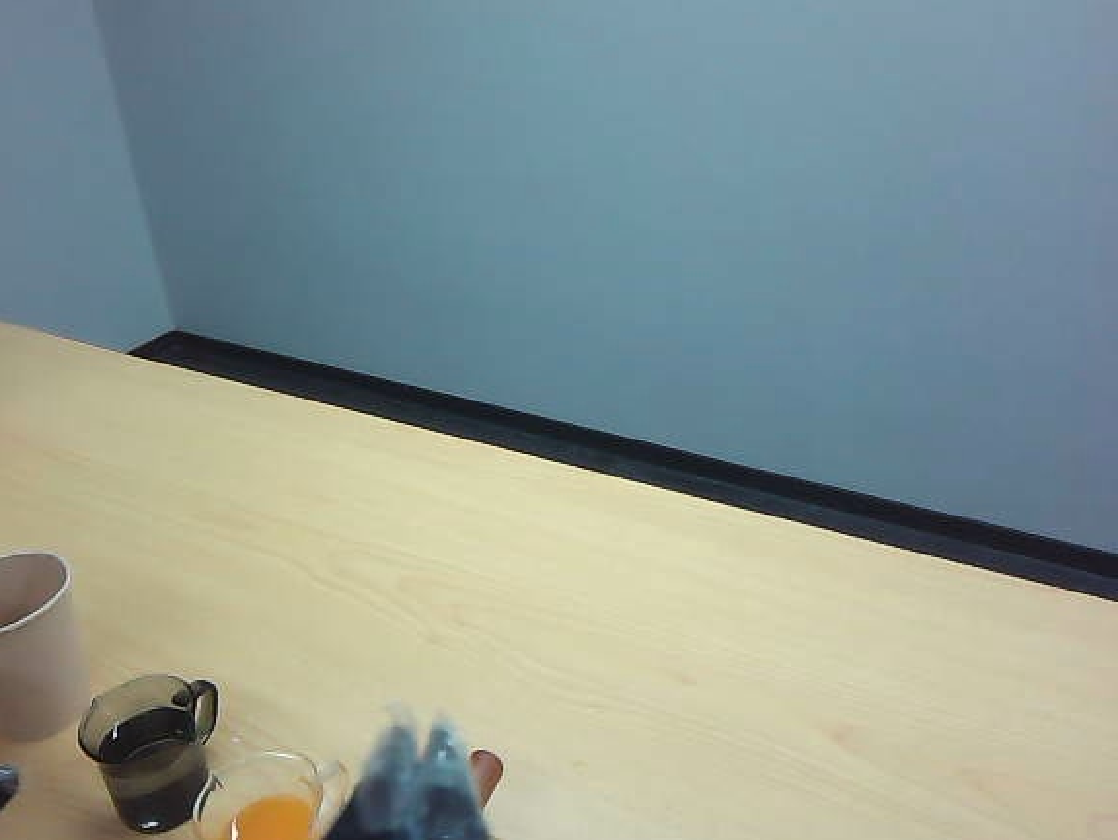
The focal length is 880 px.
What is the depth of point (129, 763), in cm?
45.4
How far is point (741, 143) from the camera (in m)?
1.587
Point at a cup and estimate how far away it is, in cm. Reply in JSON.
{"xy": [24, 665], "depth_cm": 50.2}
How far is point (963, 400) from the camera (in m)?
1.628
